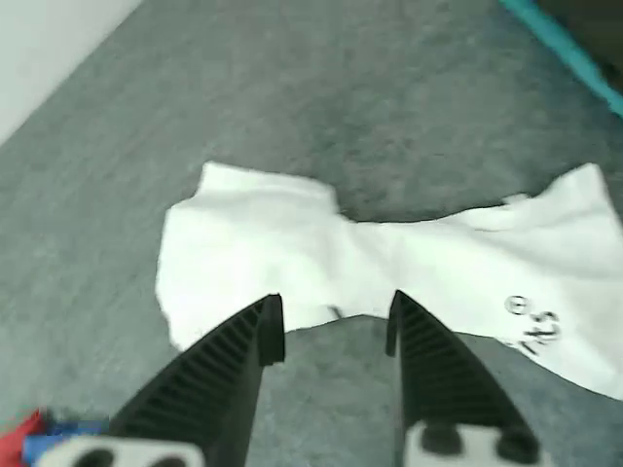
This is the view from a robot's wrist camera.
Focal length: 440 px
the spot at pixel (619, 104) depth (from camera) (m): 0.299
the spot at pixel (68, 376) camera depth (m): 0.352
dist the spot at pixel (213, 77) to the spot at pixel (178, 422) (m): 0.355
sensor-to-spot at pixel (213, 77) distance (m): 0.386
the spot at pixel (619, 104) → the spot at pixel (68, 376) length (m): 0.455
